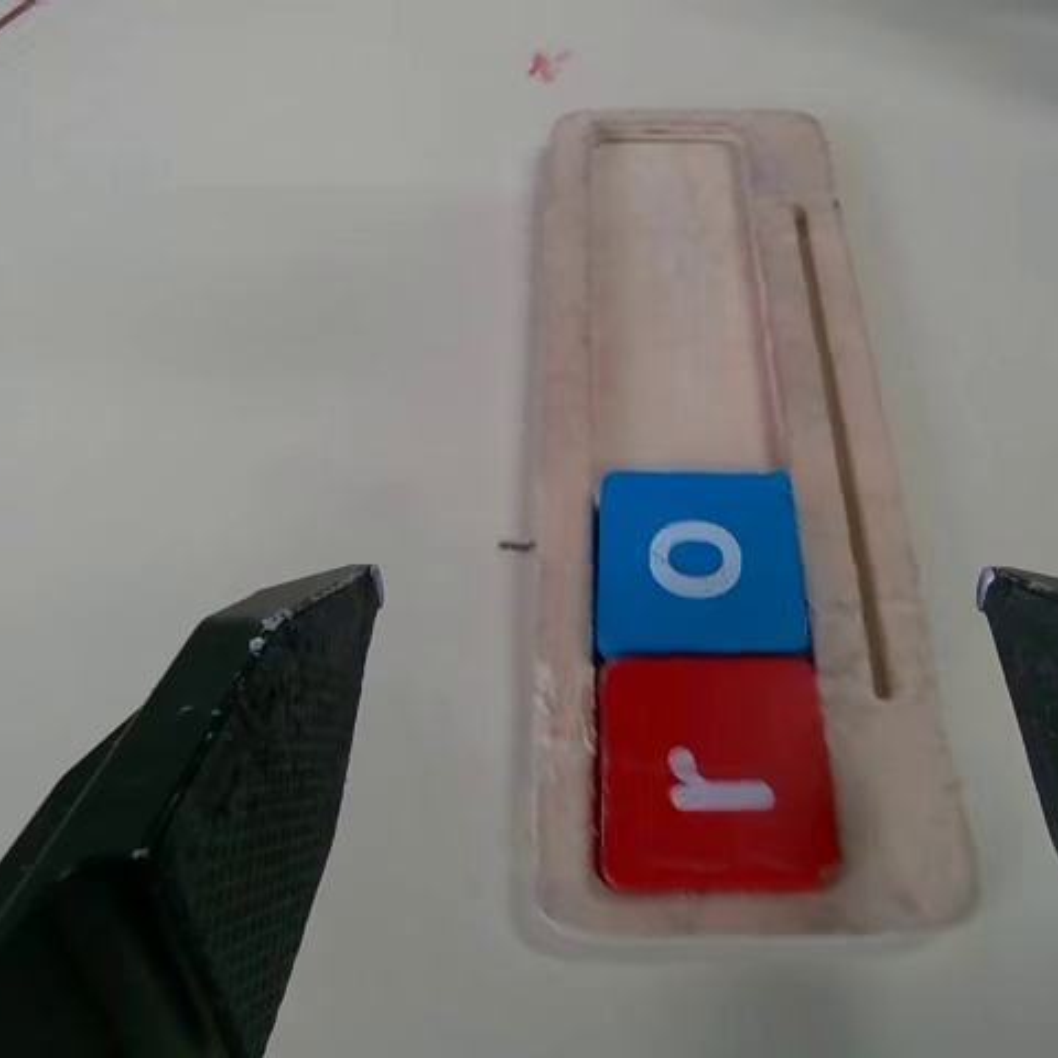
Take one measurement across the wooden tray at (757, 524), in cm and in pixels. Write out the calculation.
True size ≈ 5.9 cm
Opposite edges: (534, 524), (904, 524)
Apparent size = 904 − 534 = 370 px
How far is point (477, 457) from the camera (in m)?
0.146
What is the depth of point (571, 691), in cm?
12.3
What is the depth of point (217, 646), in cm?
7.3
